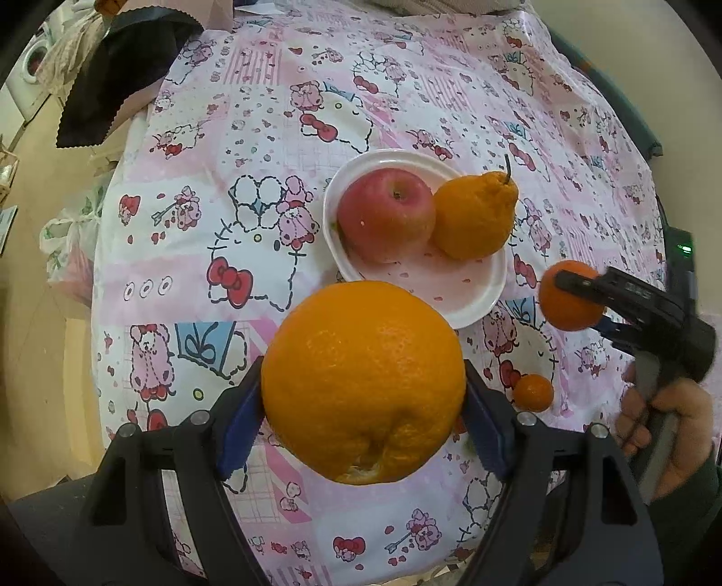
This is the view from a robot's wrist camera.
### If you convert top-origin pixel y to y-up coordinates using y' = height - y, which has the smaller y', the medium orange at <364, 379> or the red apple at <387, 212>?
The medium orange.

### Dragging both straight at the camera, does the red apple reach it before the medium orange at <364, 379>?
No.

### First claim: the medium orange at <364, 379> is not nearer the camera than the red apple. Second claim: the red apple is not nearer the camera than the medium orange at <364, 379>. Which is mistaken, the first claim or the second claim?
The first claim.

